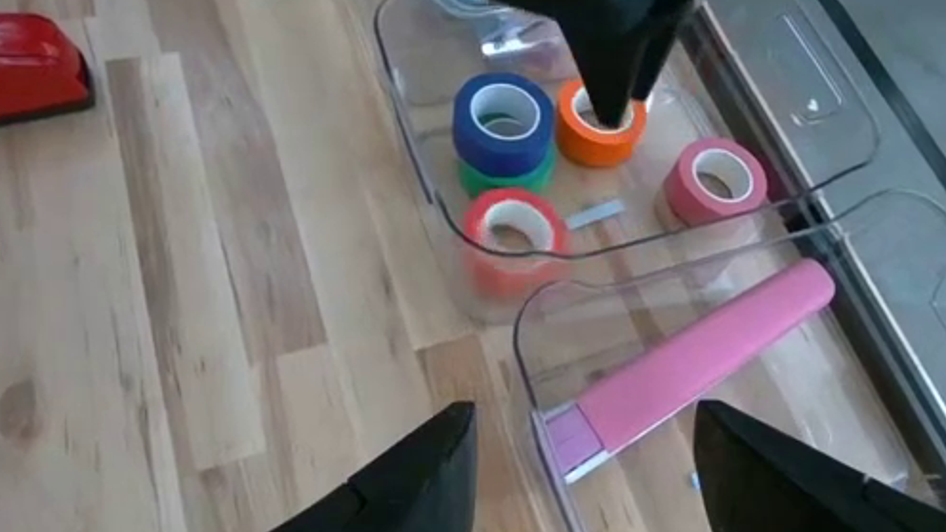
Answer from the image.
Someone sees this photo directly on a screen. Which half, right or left, should they look at to find the pink stapler near <628, 403>? right
Which way should I push the pink stapler near <628, 403> to get it farther from the green roll near <475, 182>: left or right, from the camera's view? right
To stop the red stapler near <0, 69> from being pushed sideways into the green roll near <475, 182>, which side of the red stapler near <0, 69> should a stopper go on, left or right, as the camera sees it? right
In an unmirrored copy of the camera image, which side of the blue roll near <500, 107> would the red stapler near <0, 69> appear on: right or left? left
